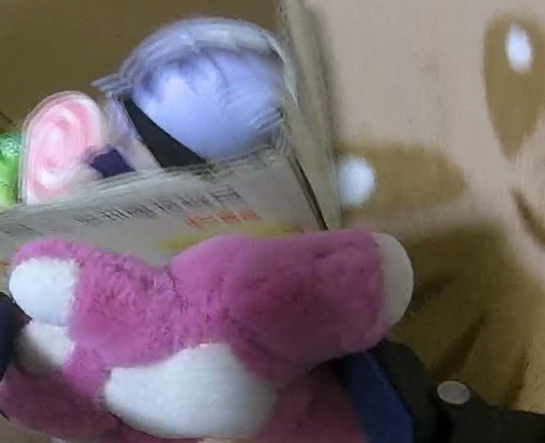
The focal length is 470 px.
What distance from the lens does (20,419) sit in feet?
0.323

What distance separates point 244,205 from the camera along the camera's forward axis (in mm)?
151

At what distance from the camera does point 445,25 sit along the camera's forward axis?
10.28 inches

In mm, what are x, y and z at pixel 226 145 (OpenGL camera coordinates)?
(-15, 25, -150)

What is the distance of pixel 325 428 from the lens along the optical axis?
107 mm

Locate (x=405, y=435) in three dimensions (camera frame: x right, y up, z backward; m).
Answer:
(0.025, -0.038, -0.075)

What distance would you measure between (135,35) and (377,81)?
146 millimetres

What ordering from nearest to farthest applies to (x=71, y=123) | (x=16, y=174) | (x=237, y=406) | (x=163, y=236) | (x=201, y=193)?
1. (x=237, y=406)
2. (x=201, y=193)
3. (x=163, y=236)
4. (x=71, y=123)
5. (x=16, y=174)

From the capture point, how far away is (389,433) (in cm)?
8.0

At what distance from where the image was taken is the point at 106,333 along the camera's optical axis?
3.73 inches

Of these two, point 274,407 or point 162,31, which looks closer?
point 274,407

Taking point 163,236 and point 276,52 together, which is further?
point 163,236

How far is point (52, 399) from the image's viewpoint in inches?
3.86

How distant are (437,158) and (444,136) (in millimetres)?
14

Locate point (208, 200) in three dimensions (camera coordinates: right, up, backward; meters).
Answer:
(-0.020, 0.007, -0.147)

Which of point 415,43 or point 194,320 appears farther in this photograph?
point 415,43

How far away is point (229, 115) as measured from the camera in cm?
14.6

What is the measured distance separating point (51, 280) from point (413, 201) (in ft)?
0.581

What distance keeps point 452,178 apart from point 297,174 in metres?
0.121

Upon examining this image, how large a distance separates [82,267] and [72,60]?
22.3 cm

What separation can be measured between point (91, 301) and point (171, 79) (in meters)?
0.077

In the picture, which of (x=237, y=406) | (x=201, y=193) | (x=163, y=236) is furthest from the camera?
(x=163, y=236)

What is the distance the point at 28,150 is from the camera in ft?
0.775
